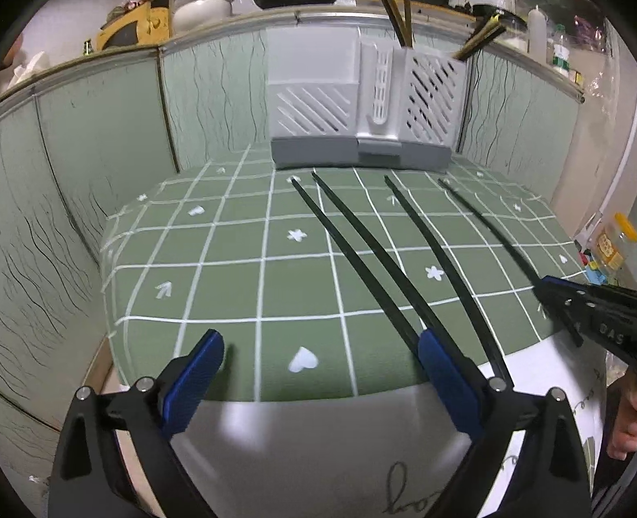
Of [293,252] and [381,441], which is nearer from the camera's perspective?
[381,441]

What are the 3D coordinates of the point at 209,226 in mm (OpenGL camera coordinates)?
(-96, 29, -206)

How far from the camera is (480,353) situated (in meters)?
0.119

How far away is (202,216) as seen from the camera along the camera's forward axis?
218 mm

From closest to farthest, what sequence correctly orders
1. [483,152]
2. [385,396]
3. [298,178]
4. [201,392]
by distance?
[201,392], [385,396], [298,178], [483,152]

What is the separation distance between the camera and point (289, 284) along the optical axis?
16.0cm

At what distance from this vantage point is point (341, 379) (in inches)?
4.54

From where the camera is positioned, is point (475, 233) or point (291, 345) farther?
point (475, 233)

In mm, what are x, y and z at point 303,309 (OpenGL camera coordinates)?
(-9, -30, -146)

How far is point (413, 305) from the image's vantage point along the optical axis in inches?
5.79

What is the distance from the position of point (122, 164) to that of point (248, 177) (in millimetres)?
534

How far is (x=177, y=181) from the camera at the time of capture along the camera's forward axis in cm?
27.5

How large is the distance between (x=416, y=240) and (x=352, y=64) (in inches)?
8.15

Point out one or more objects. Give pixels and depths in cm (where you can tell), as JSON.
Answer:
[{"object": "white table", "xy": [320, 444], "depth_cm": 9.0}, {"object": "green panel wall", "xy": [97, 159]}]

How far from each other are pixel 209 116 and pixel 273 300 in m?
0.720

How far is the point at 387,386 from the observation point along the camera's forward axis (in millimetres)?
111

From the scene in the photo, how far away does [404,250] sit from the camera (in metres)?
0.183

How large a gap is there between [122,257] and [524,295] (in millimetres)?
344
